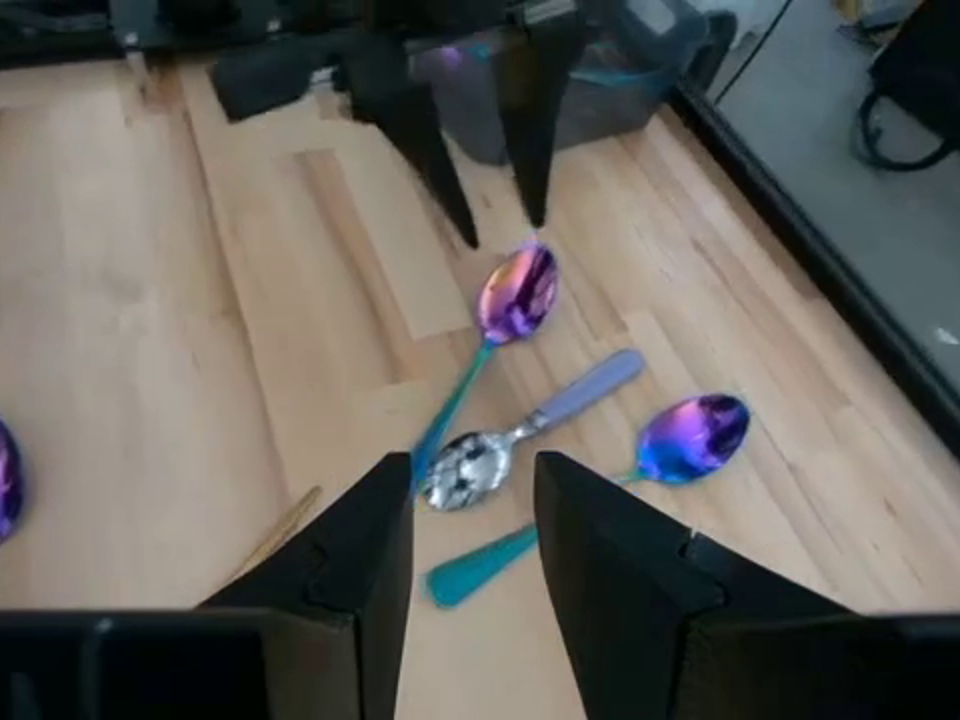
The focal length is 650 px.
A hand sweeping in sideways from the left side of the frame would come level with which one first, the lavender-handled spoon seen at (469, 471) or the lavender handle seen at (619, 369)? Return JSON.
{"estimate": "the lavender-handled spoon"}
Split the photo with one vertical cut so the lavender handle seen at (619, 369) and the lavender-handled spoon seen at (469, 471) land in different parts: is the lavender-handled spoon seen at (469, 471) in the right or left part? Return JSON.
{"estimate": "left"}
